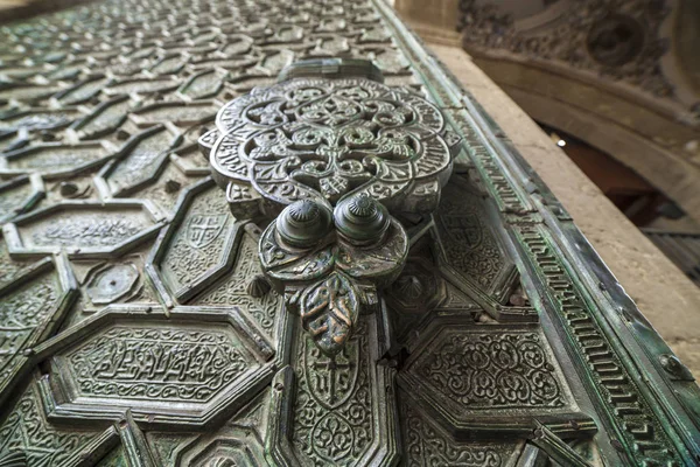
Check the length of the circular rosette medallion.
0.289 m
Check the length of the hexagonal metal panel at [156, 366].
0.214 m
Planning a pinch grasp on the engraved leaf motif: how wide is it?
0.068 m
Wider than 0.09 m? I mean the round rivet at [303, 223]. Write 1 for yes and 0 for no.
0
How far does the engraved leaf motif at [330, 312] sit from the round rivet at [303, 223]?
0.084 m
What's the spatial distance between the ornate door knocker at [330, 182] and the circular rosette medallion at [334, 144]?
0.084 m
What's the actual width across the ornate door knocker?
0.258 m
